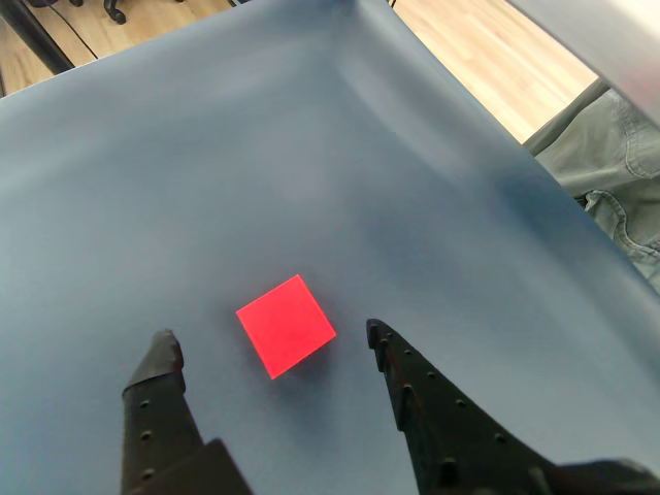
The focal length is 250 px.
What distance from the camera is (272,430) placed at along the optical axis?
13.7 cm

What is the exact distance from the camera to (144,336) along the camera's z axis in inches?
5.71

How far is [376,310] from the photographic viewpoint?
15.3 cm

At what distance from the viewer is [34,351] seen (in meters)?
0.141

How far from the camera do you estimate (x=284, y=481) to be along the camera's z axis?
0.132 m

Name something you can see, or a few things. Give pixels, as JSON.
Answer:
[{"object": "red cube", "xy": [286, 325]}]

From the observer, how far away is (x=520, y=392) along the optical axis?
146 mm
